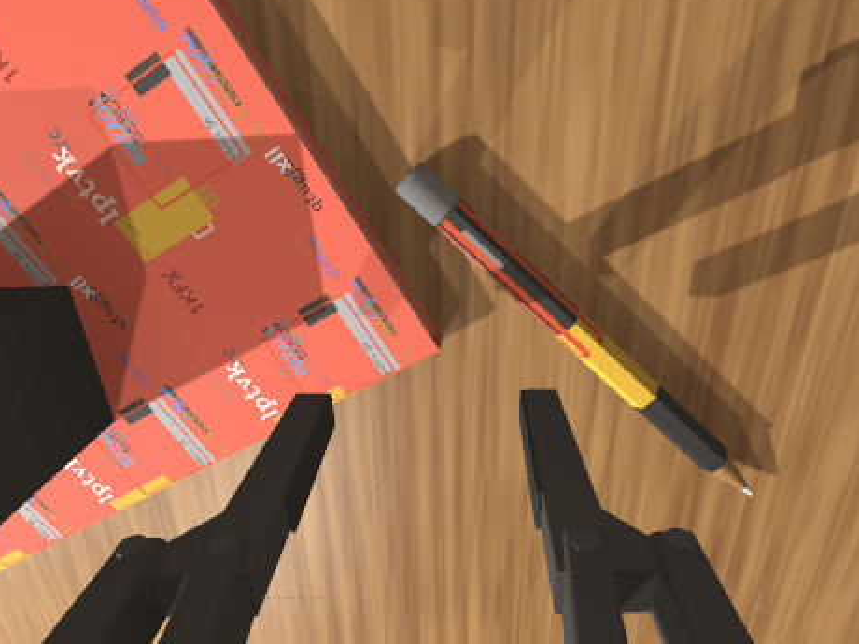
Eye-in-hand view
Q: If I'm looking through this camera, how far away is the book?
A: 0.146 m
Q: Tell me if the book is further right than the fingers. Reply YES or NO.
A: NO
Q: Next target the pencil: what gripper-frame move gets the fingertips there?
A: 0.037 m to the right, 0.015 m up and 0.019 m forward
